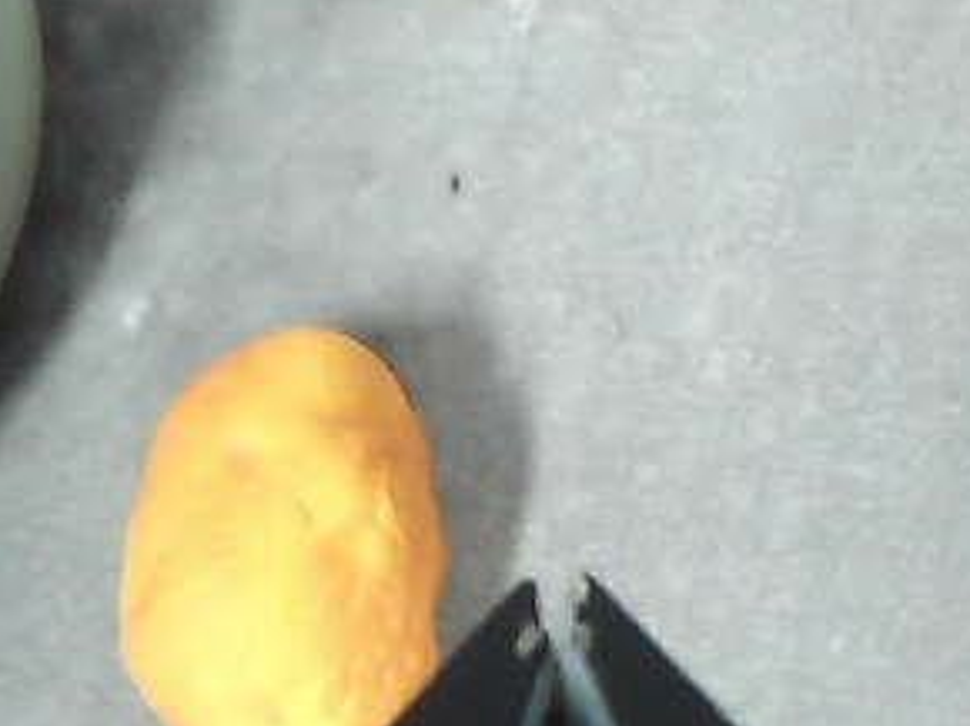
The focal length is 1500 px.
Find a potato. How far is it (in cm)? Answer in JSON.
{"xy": [289, 563], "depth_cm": 28.2}
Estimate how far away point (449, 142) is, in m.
0.359
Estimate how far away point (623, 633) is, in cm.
11.6
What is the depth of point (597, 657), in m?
0.112
